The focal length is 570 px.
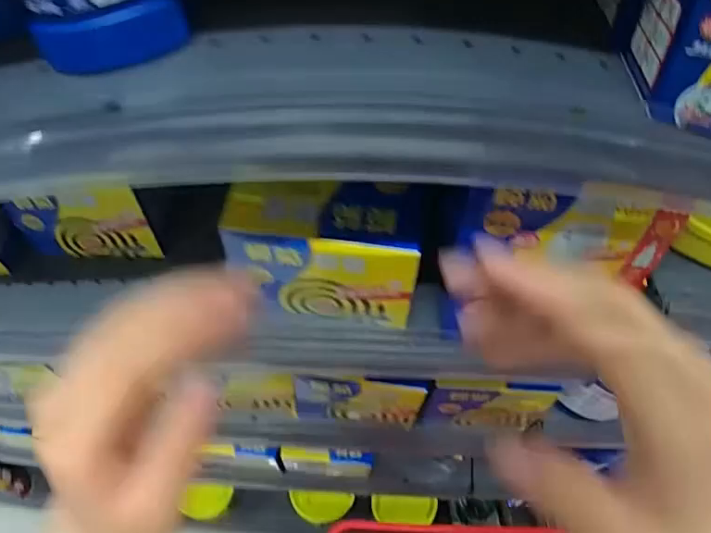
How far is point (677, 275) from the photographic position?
0.363 metres

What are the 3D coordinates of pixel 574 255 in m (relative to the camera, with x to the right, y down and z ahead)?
(0.134, -0.012, 0.331)

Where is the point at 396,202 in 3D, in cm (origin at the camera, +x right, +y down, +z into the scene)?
(2.9, -4.4, 39.3)

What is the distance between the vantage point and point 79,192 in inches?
16.01

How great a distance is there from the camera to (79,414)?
0.553ft

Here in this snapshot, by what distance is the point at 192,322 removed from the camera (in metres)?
0.179

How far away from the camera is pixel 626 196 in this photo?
29.4cm

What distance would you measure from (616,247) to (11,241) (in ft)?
1.602

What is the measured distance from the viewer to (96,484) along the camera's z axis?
0.168 m

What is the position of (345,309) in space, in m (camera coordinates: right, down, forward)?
(-0.007, 0.032, 0.430)

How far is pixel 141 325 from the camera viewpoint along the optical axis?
0.581ft

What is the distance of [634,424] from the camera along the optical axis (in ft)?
0.460

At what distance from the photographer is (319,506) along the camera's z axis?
3.565 ft
